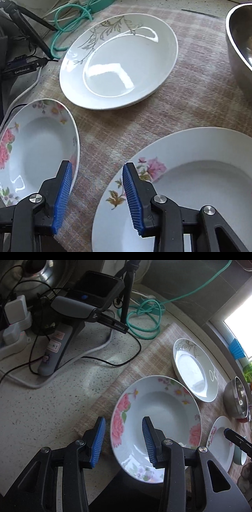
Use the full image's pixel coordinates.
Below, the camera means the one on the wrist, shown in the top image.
In this picture, how far from the camera is the checked cloth seen at (191, 103)? [mm] Leave out the unit.
190

which of the spot at pixel (182, 175) and the spot at pixel (28, 148) does the camera see from farther away
spot at pixel (28, 148)

Could you estimate how far the spot at pixel (118, 135) is from the camera? [mm] Leave out the unit.
207

From the checked cloth seen at (191, 103), how far is the spot at pixel (182, 175)? [mm] Leave out the unit.
84

I'd like the distance from the camera to the spot at pixel (223, 28). [mm] Leave out the unit.
213

